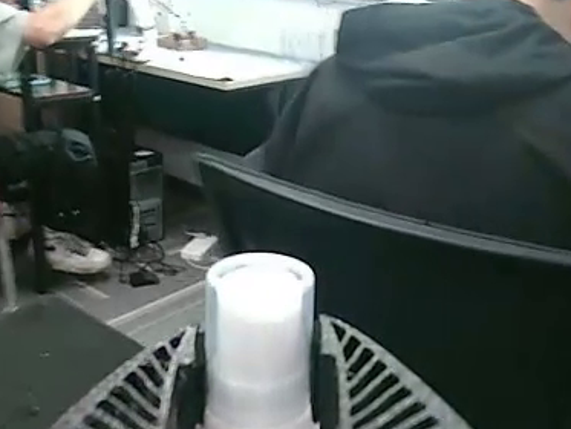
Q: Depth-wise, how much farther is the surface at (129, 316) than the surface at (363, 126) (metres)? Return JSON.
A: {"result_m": 1.37}
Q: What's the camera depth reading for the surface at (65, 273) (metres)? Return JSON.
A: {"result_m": 2.28}
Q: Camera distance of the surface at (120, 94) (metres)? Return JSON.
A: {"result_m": 2.25}
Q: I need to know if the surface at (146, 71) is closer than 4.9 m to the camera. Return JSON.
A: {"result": true}
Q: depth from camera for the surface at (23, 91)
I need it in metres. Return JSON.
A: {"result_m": 2.04}
